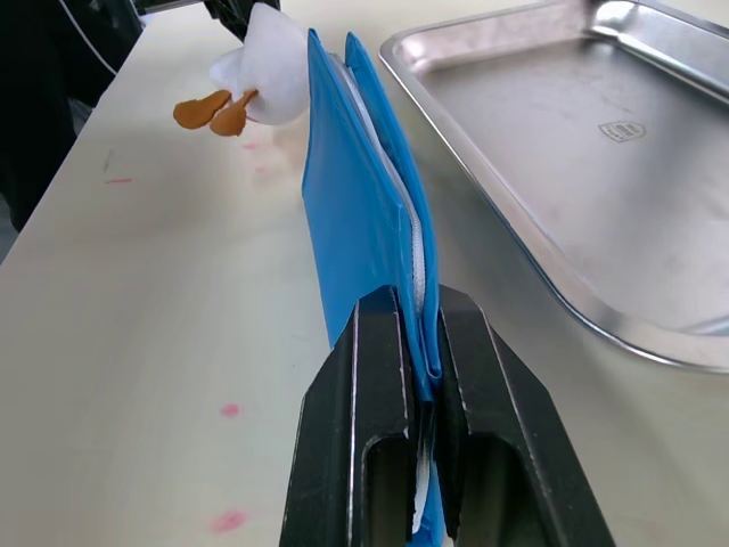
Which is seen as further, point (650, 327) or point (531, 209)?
point (531, 209)

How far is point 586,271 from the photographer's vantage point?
0.604 ft

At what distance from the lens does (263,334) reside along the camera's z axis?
0.185 m

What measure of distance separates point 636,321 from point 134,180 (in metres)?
0.280

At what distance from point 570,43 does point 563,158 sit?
0.159 meters

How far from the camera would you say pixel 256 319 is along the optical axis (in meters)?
0.191

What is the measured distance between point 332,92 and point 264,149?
154mm

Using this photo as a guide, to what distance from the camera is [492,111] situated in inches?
11.20

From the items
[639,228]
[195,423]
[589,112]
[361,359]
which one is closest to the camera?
[361,359]

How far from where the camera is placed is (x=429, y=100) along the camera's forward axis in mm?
258

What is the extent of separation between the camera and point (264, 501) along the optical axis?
140 millimetres

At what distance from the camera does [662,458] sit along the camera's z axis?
13.4 cm

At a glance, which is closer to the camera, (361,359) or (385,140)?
(361,359)

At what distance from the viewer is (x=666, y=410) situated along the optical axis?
143 millimetres

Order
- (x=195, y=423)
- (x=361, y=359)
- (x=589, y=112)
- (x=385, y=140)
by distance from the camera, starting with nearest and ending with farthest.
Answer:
1. (x=361, y=359)
2. (x=385, y=140)
3. (x=195, y=423)
4. (x=589, y=112)

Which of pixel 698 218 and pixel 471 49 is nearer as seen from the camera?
pixel 698 218

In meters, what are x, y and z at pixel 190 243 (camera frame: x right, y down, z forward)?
(-0.090, -0.015, 0.231)

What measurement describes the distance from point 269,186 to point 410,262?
197mm

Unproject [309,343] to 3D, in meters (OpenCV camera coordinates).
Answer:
(-0.022, 0.028, 0.179)

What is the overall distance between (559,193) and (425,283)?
177mm

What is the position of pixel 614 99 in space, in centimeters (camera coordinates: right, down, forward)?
(16.4, -11.4, 29.0)

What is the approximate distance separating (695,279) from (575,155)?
9.8 centimetres

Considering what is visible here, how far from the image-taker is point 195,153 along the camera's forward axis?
295 mm
